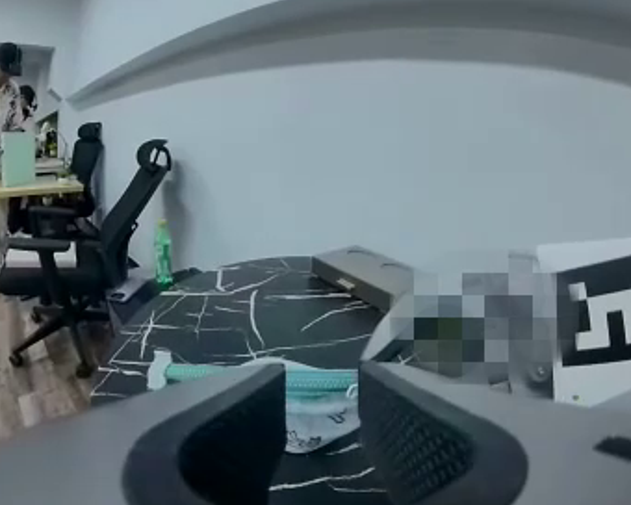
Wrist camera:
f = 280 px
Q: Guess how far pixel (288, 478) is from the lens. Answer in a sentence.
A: That's 240 mm.
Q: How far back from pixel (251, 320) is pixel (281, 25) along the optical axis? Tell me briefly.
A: Just about 322 mm.
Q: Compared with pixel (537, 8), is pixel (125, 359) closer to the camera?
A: Yes.
